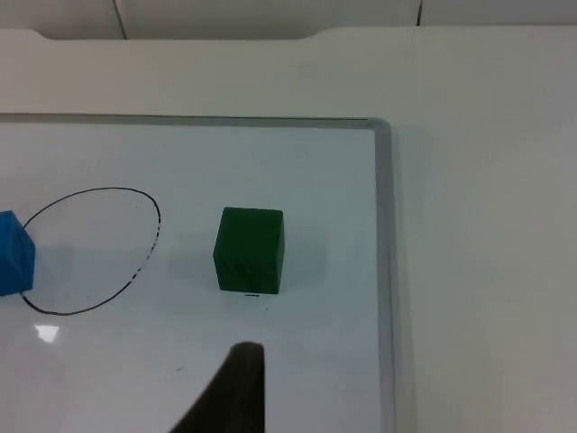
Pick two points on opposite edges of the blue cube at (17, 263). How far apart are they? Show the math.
Real size ≈ 6.0 cm
Edge pixels: (17, 219), (17, 291)
Apparent size = 291 − 219 = 72 px
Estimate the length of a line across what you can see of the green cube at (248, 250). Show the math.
Real size ≈ 6.7 cm
Edge pixels: (245, 291), (252, 208)
Apparent size = √((252 − 245)² + (291 − 208)²) = 83 px
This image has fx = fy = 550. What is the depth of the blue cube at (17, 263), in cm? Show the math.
Depth = focal length × real size / apparent size = 550 × 6.0 / 72 = 45.8 cm
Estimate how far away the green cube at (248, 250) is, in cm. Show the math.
Depth = focal length × real size / apparent size = 550 × 6.7 / 83 = 44.4 cm
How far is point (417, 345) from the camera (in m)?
0.412
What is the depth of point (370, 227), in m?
0.486
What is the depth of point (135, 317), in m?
0.439
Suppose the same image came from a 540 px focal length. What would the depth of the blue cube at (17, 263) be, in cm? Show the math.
Depth = focal length × real size / apparent size = 540 × 6.0 / 72 = 45.0 cm
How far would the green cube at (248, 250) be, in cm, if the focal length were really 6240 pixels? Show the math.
Depth = focal length × real size / apparent size = 6240 × 6.7 / 83 = 503.7 cm
